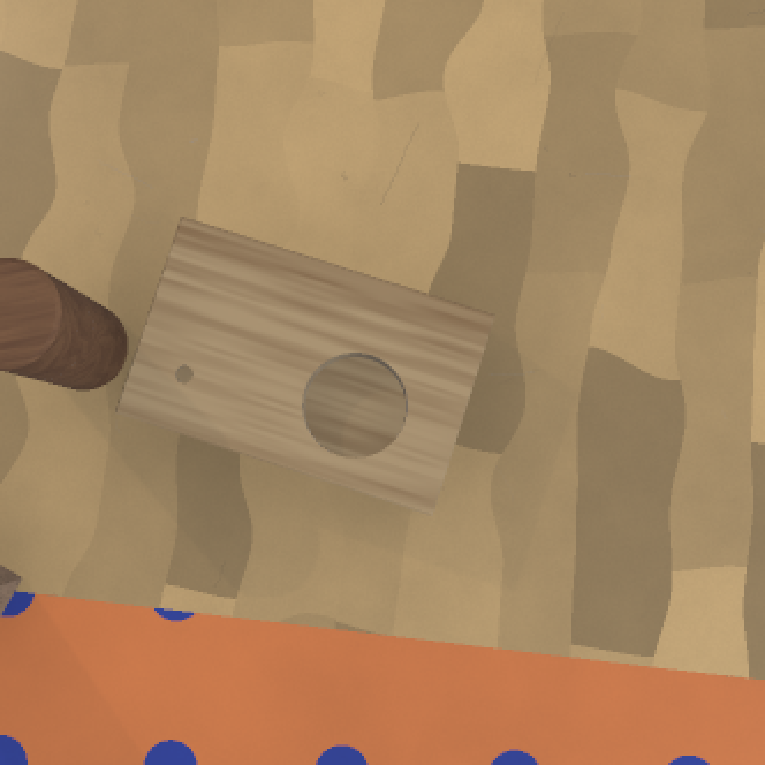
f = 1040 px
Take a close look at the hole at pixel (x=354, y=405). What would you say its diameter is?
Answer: approximately 2.9 cm
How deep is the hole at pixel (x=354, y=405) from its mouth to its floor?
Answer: approximately 1.2 cm
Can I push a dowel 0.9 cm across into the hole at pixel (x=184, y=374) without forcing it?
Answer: no
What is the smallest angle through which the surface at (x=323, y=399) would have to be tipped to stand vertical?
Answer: approximately 90 degrees
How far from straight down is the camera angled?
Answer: approximately 5 degrees
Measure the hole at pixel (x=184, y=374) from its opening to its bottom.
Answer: approximately 0.3 cm
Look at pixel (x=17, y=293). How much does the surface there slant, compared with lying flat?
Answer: approximately 0 degrees
